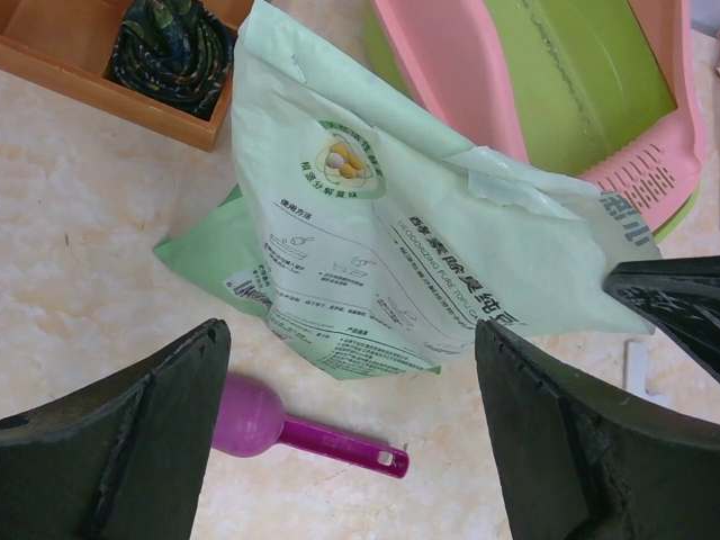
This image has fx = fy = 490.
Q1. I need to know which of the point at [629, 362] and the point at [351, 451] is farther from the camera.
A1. The point at [629, 362]

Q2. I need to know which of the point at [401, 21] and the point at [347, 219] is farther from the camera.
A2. The point at [401, 21]

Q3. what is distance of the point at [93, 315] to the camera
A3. 370 mm

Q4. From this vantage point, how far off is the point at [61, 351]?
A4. 359 mm

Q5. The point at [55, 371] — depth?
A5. 357 mm

